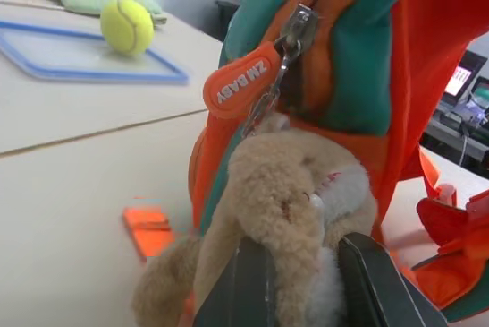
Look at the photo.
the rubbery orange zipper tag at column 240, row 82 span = 2.5cm.
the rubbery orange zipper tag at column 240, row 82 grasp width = 1.2cm.
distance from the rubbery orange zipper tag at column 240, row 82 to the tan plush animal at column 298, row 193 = 3.9cm.
